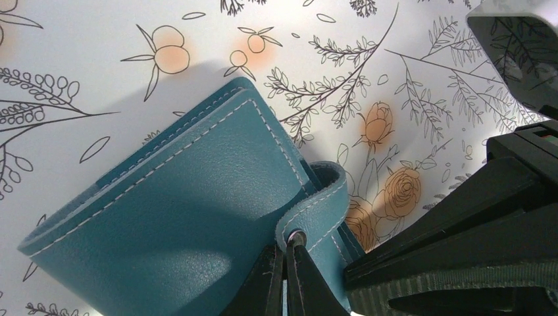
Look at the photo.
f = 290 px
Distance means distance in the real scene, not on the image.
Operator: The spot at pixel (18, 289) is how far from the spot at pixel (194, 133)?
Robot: ~7 cm
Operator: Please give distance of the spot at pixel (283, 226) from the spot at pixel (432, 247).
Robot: ~5 cm
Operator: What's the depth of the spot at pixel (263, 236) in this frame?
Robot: ~9 cm
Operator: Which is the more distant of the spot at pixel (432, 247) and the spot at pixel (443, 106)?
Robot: the spot at pixel (443, 106)
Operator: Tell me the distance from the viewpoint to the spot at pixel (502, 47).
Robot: ~9 cm
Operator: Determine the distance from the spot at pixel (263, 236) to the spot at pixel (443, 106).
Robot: ~12 cm
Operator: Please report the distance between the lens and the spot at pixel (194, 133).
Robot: ~8 cm
